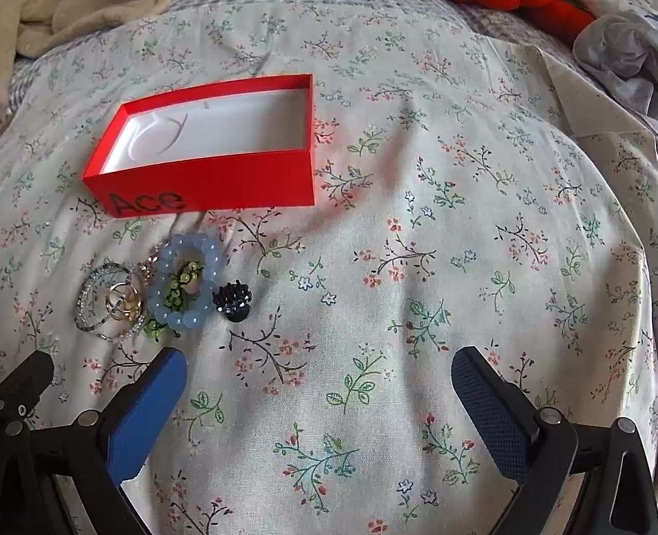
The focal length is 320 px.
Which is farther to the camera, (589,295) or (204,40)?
(204,40)

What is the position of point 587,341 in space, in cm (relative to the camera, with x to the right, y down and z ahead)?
(20.8, 6.1, 18.5)

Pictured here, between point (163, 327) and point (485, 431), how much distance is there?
0.644 feet

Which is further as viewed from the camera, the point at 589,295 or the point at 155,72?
the point at 155,72

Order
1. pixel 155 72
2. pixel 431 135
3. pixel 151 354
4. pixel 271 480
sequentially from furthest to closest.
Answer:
pixel 155 72 > pixel 431 135 > pixel 151 354 > pixel 271 480

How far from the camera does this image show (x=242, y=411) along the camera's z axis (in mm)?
159

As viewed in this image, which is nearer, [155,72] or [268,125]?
[268,125]

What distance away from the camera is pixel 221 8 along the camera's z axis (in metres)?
0.346

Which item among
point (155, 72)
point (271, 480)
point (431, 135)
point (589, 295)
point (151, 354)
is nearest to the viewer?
point (271, 480)

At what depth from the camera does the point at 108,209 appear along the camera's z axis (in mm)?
218

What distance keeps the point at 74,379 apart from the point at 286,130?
0.796 ft

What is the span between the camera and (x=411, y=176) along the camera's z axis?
0.239 meters

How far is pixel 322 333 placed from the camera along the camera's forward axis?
0.188 metres

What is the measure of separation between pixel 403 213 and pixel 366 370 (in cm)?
11.6

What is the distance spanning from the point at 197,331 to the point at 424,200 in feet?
0.627

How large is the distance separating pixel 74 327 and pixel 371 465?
0.759 ft

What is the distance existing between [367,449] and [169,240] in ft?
0.664

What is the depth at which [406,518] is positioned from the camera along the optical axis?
0.137 metres

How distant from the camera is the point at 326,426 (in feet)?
0.526

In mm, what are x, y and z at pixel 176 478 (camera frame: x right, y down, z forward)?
(-88, 124, 137)

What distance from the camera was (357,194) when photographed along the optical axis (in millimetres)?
233

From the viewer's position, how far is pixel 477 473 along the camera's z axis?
0.147 meters

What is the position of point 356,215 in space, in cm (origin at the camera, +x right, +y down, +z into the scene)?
(2.0, -3.7, 21.9)
